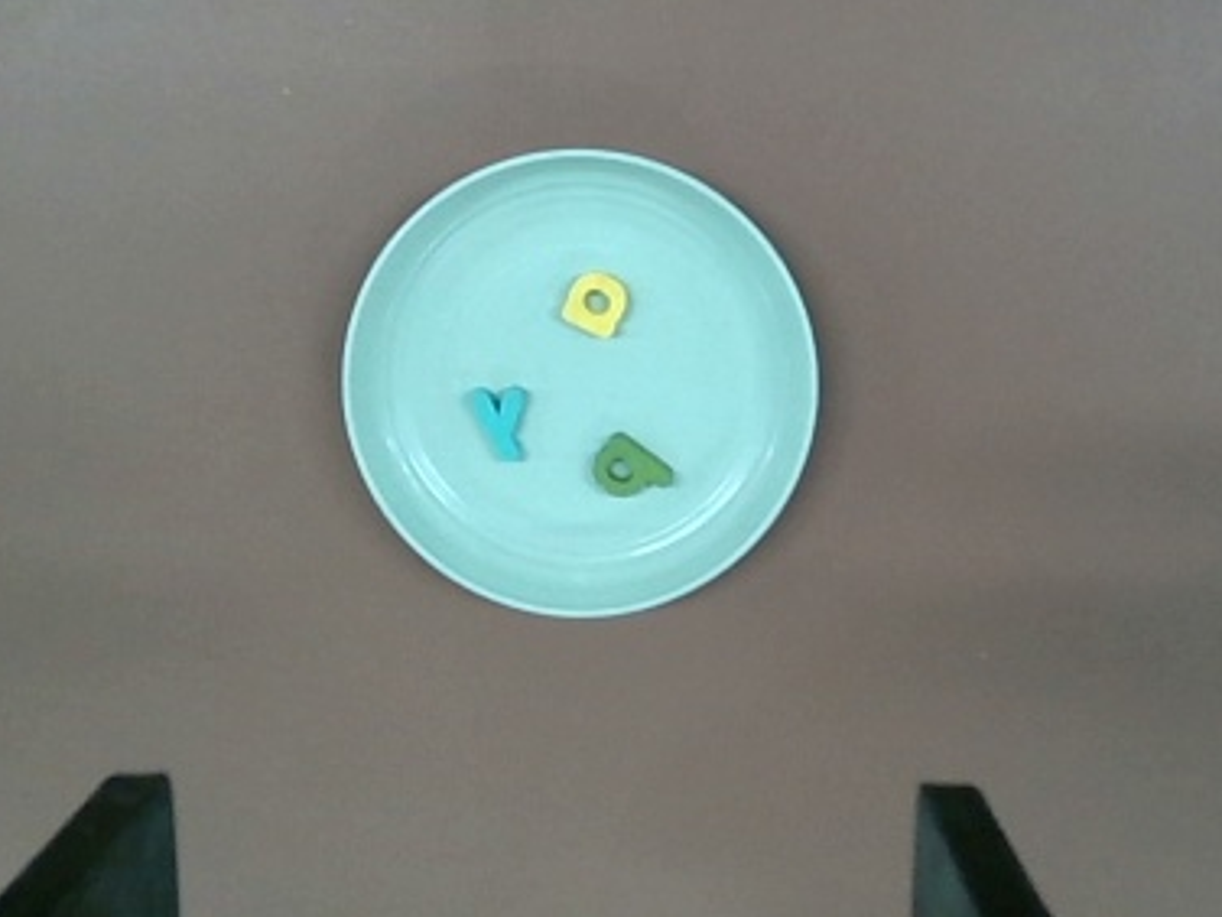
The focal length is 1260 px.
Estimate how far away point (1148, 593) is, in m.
0.56
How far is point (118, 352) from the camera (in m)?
0.56
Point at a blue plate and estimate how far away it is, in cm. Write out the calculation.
Pixel: (511, 492)
Edges: (413, 217), (746, 550)
Apparent span = sqrt((746 - 413)**2 + (550 - 217)**2) = 471 px
Real span ~ 19.9 cm
Distance = focal length * real span / apparent span = 1260 * 19.9 / 471 = 53.2 cm
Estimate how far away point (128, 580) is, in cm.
57.4
